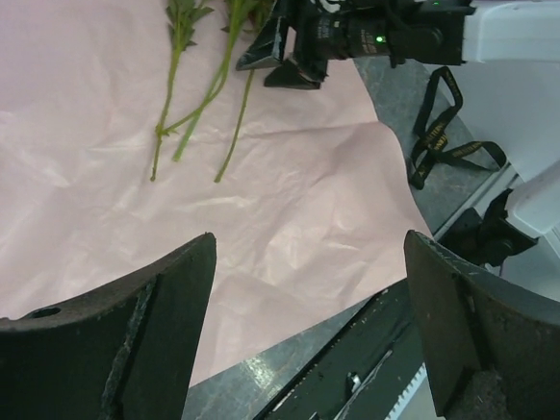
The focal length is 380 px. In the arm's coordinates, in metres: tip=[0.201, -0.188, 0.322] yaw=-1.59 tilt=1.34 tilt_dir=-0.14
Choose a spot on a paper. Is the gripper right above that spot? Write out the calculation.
Paper: at (311, 212)
Spot straight below the gripper: (176, 317)
Error right in the image ≈ 0.160 m
Error up in the image ≈ 0.148 m
Image right, in the arm's axes = (cos(yaw), sin(yaw)) = (cos(-1.59), sin(-1.59)) = (-0.019, -1.000)
Image up, in the arm's axes = (-sin(yaw), cos(yaw)) = (1.000, -0.019)
Move = error right × image right + error up × image up = 0.160 × (-0.019, -1.000) + 0.148 × (1.000, -0.019) = (0.145, -0.163) m
Target = tip + move = (0.201, -0.188) + (0.145, -0.163) = (0.346, -0.351) m
Length of the move = √(0.145² + (-0.163)²) = 0.218 m
Lined up (within 0.02 m)? 0.218 ≥ 0.02, so no
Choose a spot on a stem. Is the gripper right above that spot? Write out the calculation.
Stem: at (248, 83)
Spot straight below the gripper: (176, 317)
Error right in the image ≈ 0.053 m
Error up in the image ≈ 0.329 m
Image right, in the arm's axes = (cos(yaw), sin(yaw)) = (cos(-1.59), sin(-1.59)) = (-0.019, -1.000)
Image up, in the arm's axes = (-sin(yaw), cos(yaw)) = (1.000, -0.019)
Move = error right × image right + error up × image up = 0.053 × (-0.019, -1.000) + 0.329 × (1.000, -0.019) = (0.328, -0.059) m
Target = tip + move = (0.201, -0.188) + (0.328, -0.059) = (0.529, -0.247) m
Length of the move = √(0.328² + (-0.059)²) = 0.333 m
Lined up (within 0.02 m)? 0.333 ≥ 0.02, so no
